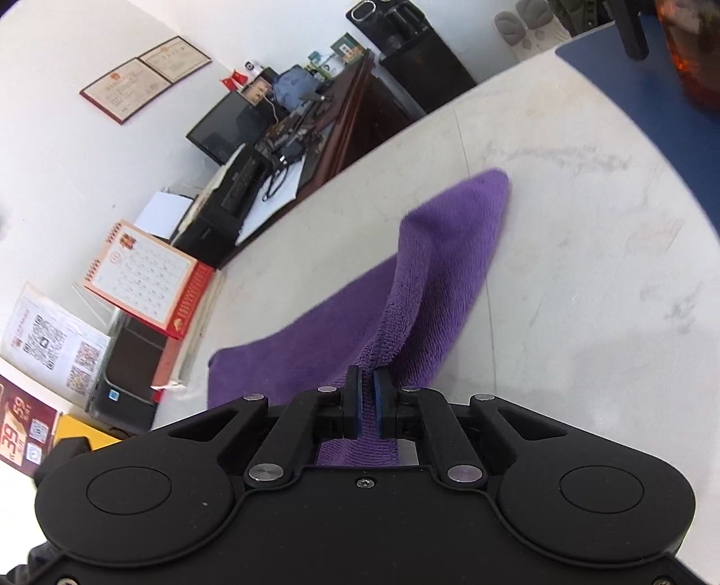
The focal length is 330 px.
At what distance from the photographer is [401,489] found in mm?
54

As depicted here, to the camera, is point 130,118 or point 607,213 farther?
point 130,118

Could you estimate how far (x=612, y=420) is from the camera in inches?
4.58

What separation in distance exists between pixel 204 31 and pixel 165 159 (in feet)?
3.308

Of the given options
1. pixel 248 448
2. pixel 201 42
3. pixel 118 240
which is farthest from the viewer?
pixel 201 42

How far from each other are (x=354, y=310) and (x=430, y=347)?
103 millimetres

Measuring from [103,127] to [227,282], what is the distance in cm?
105.0

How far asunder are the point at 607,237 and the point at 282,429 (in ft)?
0.639

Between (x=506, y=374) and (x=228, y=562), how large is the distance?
16.8 centimetres

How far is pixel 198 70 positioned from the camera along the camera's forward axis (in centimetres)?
139.5

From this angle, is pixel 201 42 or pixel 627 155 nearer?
pixel 627 155

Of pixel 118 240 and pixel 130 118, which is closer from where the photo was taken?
pixel 118 240

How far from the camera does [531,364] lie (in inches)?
6.41

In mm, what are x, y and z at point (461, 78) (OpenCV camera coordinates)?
(459, -1027, 1317)

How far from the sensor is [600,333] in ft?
0.463

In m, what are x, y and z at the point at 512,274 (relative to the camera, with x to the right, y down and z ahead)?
(0.094, -0.014, 0.200)

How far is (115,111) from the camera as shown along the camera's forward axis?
38.48 inches

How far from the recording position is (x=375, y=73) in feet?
4.630

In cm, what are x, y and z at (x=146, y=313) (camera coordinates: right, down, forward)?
(-42.4, 3.5, 56.0)

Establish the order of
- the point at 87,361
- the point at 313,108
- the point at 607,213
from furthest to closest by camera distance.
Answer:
the point at 313,108
the point at 87,361
the point at 607,213

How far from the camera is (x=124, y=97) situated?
101.7 centimetres

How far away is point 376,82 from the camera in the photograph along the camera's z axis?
141.6 centimetres

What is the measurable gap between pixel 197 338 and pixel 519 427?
643mm
